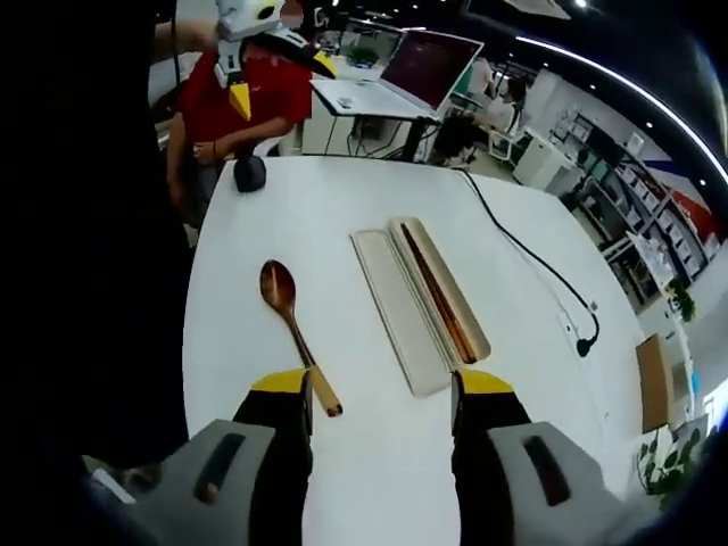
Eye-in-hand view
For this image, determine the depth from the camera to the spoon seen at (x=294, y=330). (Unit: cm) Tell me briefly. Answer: Somewhere near 23.6 cm.
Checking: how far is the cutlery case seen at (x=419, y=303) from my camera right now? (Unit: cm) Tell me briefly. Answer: 29.8 cm from the camera.
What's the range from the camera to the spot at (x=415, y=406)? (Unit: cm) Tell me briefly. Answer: Around 21.8 cm.
